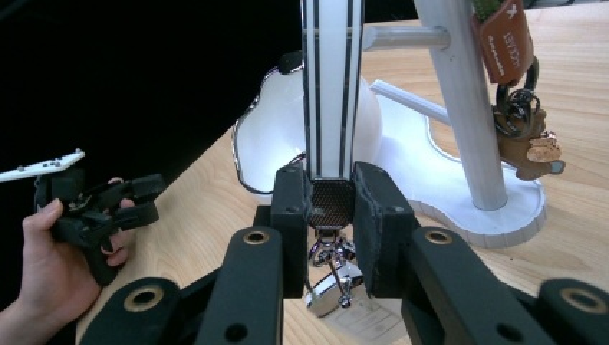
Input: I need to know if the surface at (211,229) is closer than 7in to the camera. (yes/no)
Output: no
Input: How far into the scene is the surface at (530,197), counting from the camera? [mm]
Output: ~185mm
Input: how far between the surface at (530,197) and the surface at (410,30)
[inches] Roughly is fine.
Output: ~6in
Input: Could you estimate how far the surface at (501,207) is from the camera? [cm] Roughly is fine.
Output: ~19cm
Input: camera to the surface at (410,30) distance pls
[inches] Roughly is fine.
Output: ~4in
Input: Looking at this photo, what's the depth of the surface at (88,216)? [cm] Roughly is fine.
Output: ~35cm
